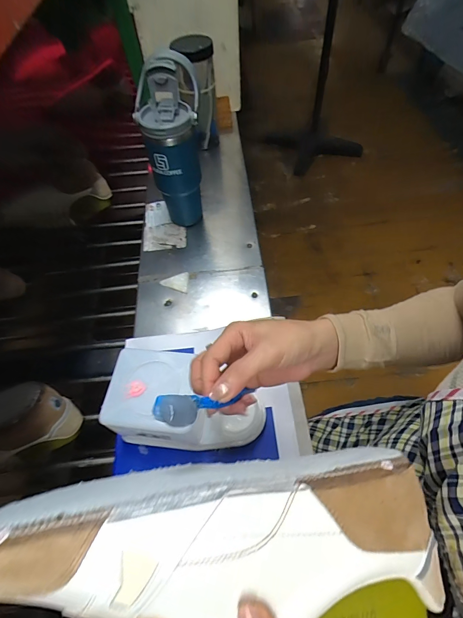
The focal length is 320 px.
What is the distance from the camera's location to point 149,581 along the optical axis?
0.153 metres

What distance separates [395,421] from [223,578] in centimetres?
32.8

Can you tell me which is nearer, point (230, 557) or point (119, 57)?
point (230, 557)

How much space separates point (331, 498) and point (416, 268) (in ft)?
5.299

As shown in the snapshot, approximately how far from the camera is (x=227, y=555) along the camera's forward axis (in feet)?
0.545

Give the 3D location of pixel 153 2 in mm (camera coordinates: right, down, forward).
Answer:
(-185, -730, 765)

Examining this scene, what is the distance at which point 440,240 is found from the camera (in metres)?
1.598

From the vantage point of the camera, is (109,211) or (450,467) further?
(109,211)

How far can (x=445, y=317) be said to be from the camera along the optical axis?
0.337m

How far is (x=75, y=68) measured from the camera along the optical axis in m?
1.109

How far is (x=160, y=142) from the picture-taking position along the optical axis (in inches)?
20.43

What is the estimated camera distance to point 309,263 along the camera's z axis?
1.615 metres

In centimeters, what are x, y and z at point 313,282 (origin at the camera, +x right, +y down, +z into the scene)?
(38.9, -12.6, 152.6)

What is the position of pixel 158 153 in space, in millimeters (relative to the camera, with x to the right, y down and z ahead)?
(-120, -257, 531)

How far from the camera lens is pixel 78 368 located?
68.4cm

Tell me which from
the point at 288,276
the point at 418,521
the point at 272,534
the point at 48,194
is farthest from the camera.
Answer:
the point at 288,276

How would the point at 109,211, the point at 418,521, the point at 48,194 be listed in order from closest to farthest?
1. the point at 418,521
2. the point at 48,194
3. the point at 109,211

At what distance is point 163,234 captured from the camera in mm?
671

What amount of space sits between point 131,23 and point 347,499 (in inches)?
39.03

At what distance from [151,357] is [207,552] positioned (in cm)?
26.0

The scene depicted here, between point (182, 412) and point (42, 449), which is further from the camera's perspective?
point (42, 449)

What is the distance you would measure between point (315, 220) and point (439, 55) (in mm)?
1177

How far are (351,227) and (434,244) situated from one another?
1.324ft
